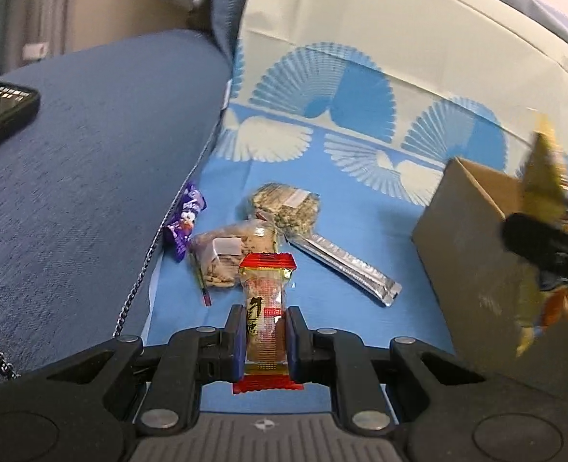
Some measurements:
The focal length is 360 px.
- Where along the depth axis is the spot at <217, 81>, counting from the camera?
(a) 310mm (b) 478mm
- b
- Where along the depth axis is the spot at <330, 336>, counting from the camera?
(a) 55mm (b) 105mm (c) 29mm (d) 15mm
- b
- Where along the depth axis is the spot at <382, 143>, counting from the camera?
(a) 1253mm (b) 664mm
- b
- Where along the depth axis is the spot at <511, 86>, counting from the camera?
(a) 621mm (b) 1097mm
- a
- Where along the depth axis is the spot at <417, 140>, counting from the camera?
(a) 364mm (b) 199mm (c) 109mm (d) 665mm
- d
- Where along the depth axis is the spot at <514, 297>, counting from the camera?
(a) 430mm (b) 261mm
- b
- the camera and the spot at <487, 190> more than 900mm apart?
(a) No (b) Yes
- a
